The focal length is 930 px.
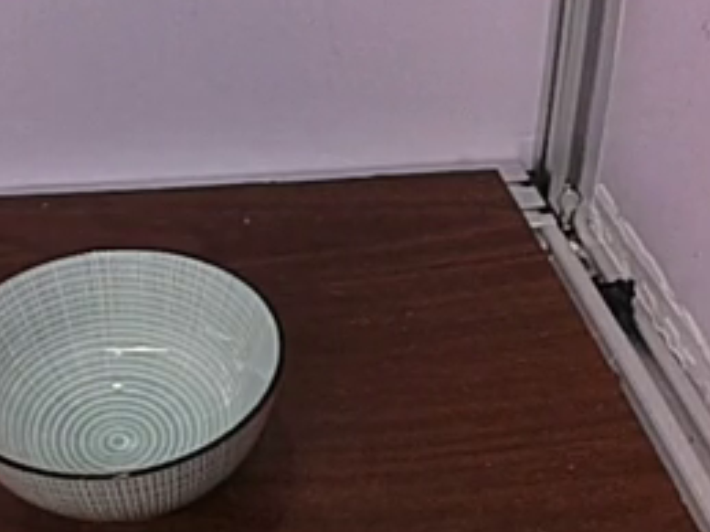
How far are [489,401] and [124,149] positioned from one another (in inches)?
9.95

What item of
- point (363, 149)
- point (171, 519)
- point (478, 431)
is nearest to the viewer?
point (171, 519)

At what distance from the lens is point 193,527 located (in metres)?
0.305

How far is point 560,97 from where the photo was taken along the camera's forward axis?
1.657 ft

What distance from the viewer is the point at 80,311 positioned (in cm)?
32.3

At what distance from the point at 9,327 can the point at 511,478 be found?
18.4 centimetres

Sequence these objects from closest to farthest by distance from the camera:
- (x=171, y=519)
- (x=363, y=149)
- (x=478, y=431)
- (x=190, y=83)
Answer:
(x=171, y=519) < (x=478, y=431) < (x=190, y=83) < (x=363, y=149)

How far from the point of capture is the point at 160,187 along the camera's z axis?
0.495 m

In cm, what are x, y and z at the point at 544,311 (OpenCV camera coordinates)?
(8.4, 2.1, 41.0)

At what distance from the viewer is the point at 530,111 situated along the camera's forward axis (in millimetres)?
524

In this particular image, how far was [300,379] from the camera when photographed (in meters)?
0.369

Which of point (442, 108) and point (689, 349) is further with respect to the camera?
point (442, 108)

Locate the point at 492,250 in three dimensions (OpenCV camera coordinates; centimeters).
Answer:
(6.6, -0.7, 44.9)

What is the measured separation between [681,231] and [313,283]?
180 millimetres

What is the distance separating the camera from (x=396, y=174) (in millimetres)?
506

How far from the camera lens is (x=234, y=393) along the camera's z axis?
30.8cm

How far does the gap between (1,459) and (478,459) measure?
0.556 feet

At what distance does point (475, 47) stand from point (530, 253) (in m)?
0.125

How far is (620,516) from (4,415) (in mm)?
212

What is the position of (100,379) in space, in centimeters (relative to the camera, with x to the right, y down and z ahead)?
(-8.9, 4.1, 31.9)

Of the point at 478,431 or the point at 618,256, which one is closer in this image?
the point at 478,431

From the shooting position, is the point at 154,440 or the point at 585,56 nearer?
the point at 154,440

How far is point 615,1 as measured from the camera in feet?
1.529
